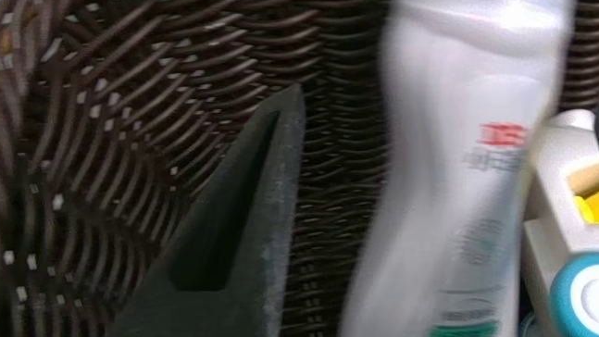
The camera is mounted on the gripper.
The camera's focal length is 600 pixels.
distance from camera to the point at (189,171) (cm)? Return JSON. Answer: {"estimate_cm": 20.5}
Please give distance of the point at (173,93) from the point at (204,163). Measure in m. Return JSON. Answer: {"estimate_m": 0.033}
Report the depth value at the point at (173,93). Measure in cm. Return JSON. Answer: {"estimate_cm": 18.3}
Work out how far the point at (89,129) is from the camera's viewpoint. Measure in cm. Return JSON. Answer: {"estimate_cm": 16.2}
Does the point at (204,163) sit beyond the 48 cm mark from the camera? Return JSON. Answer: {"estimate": false}
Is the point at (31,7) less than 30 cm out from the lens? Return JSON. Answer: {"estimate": true}
